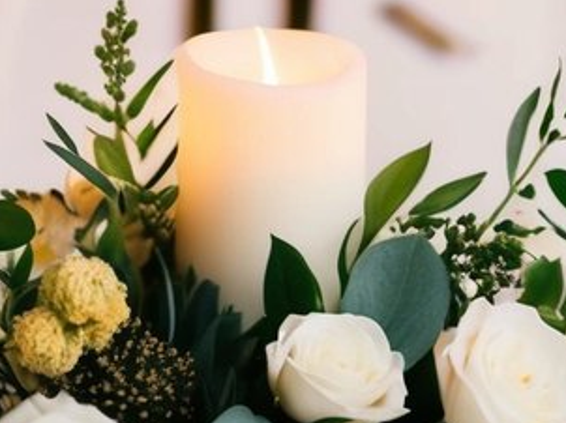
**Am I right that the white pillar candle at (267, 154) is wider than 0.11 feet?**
Yes

